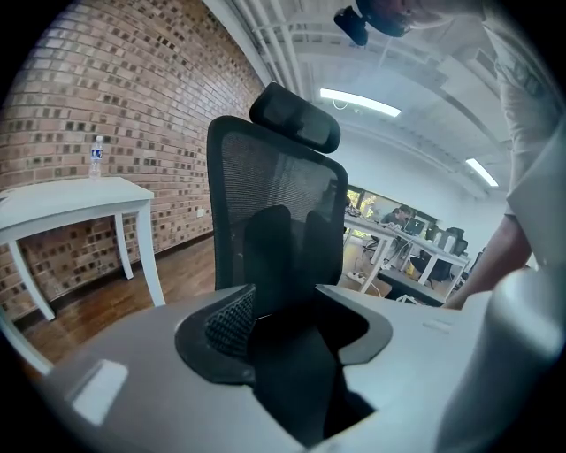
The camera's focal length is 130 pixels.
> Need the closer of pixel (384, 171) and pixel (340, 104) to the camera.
That's pixel (340, 104).
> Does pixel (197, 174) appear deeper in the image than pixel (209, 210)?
No.
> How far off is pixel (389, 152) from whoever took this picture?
Depth: 252 cm.
